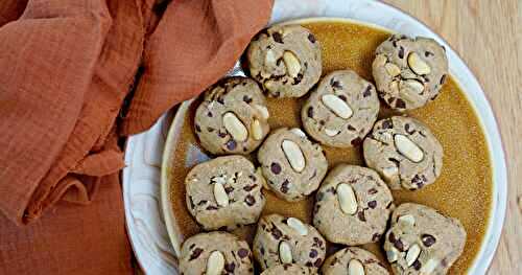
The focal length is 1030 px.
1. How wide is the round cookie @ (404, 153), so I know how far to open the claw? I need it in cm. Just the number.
5
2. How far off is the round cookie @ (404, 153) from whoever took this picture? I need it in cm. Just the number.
66
